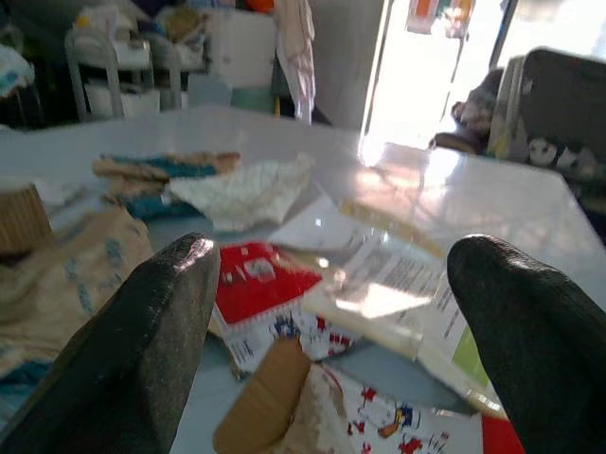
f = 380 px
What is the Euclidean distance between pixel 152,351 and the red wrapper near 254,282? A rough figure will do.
about 20 centimeters

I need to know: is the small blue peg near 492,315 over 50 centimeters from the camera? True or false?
I can't tell, because I don't see any small blue peg.

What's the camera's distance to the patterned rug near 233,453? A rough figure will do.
I can't spot any patterned rug.

